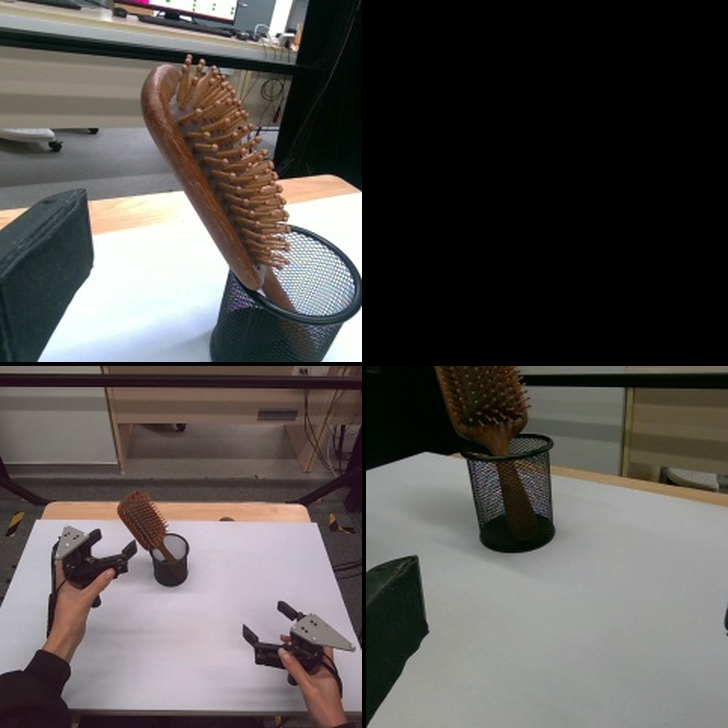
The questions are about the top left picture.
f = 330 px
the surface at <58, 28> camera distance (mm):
1104
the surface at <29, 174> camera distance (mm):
1610
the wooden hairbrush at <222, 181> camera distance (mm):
147
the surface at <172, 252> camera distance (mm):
353
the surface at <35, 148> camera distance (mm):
1847
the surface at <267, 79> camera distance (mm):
1583
